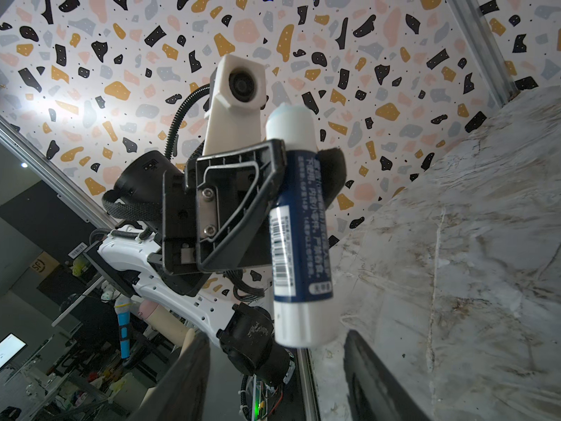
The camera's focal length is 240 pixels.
Comparing how far the point at 219,341 and the point at 542,315 are from the camera, the farther is the point at 219,341.
Comparing how far the point at 157,208 and the point at 166,207 are from the camera, the farther is the point at 157,208.
The distance from the camera to the point at 326,80 is 614 mm.
The camera sees the point at 389,131 at a depth of 650 mm.
The straight-line distance between the point at 166,207 and the point at 389,131 is 656 mm.
